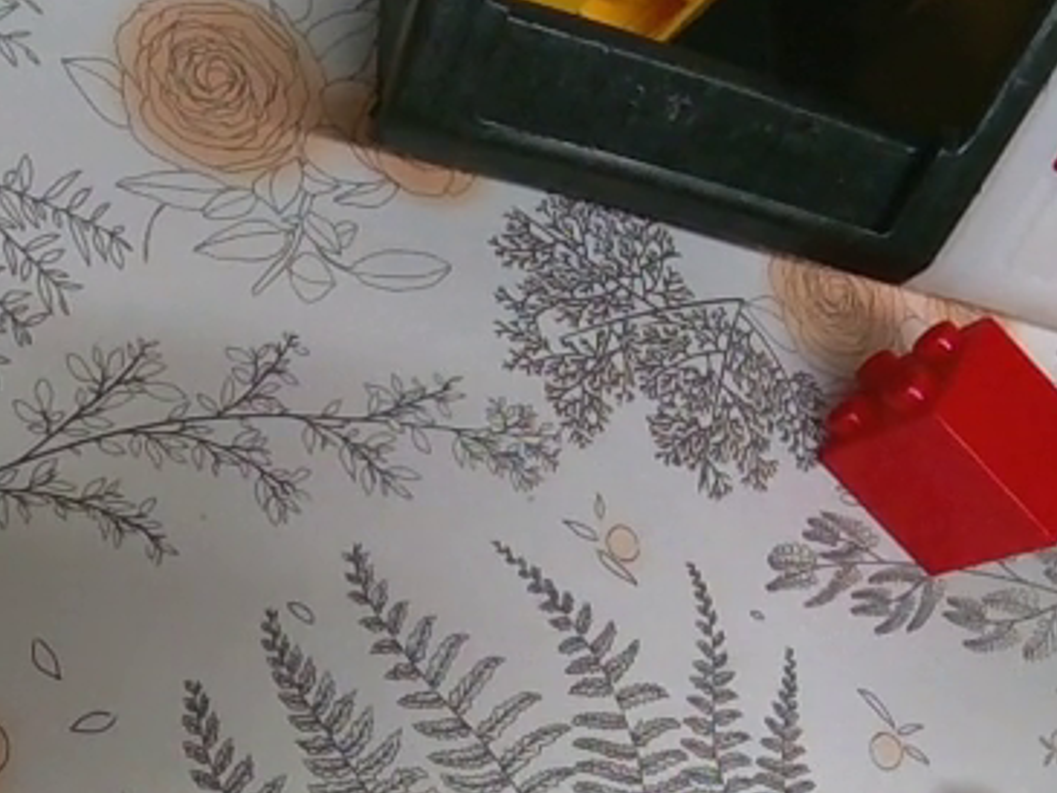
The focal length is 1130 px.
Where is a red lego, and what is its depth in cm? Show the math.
Pixel: (957, 441)
Edges: (877, 357), (1052, 546)
Apparent span = sqrt((1052 - 877)^2 + (546 - 357)^2) = 258 px
Physical span ≈ 5.3 cm
Depth = focal length * physical span / apparent span = 1130 * 5.3 / 258 = 23.2 cm
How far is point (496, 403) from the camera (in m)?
0.217
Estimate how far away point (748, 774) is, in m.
0.219
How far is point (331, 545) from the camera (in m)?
0.198
